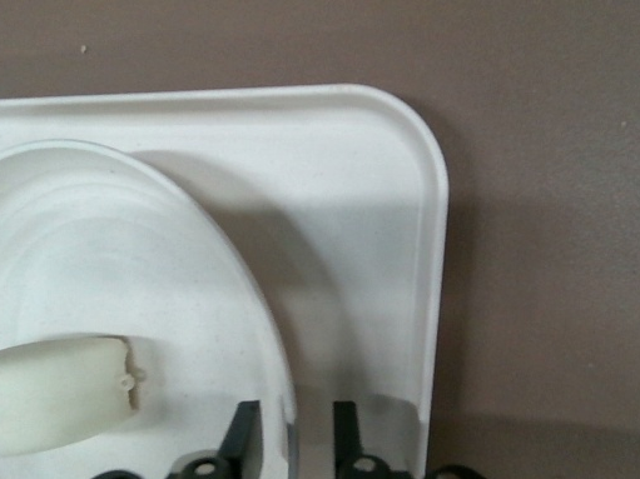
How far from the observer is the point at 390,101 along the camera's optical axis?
0.152 m

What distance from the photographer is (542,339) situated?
0.144 meters

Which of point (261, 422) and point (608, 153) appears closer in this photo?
point (608, 153)

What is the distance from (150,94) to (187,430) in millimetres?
132

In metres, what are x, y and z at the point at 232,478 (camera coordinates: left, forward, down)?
(0.022, 0.122, 0.061)

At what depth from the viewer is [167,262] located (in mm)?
188

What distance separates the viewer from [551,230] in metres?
0.143

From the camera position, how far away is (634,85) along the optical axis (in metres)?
0.134

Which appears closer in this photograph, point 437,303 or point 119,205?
point 437,303

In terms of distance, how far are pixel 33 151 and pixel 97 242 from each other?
4.1 centimetres

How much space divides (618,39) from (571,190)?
44 mm

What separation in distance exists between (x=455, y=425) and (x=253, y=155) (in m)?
0.115

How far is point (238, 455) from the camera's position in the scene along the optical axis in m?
0.127

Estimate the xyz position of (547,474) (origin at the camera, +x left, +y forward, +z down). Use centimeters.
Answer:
(-7.0, 14.4, 7.2)

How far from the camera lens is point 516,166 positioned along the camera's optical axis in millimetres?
146

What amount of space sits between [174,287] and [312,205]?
6.5 cm

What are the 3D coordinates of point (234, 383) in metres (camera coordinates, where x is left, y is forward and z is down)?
(0.032, 0.180, 0.054)

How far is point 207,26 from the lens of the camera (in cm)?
18.6

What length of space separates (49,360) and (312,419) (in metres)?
0.096

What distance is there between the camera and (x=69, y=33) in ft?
0.698

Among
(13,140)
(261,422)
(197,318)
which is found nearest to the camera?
(261,422)

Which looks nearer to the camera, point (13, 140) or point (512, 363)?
point (512, 363)

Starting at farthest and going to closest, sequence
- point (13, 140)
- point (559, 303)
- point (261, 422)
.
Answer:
point (13, 140) → point (261, 422) → point (559, 303)
